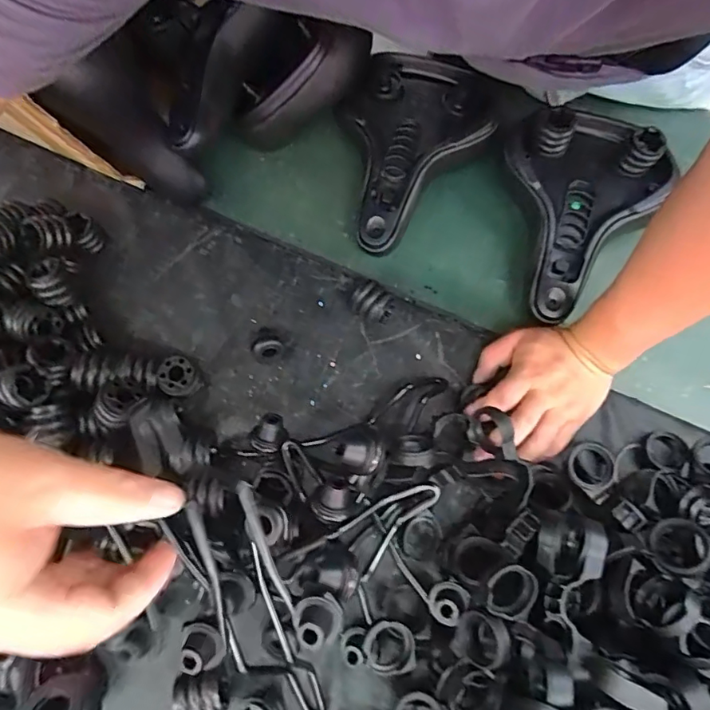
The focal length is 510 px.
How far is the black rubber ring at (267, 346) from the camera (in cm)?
51.8
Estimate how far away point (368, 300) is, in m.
0.52
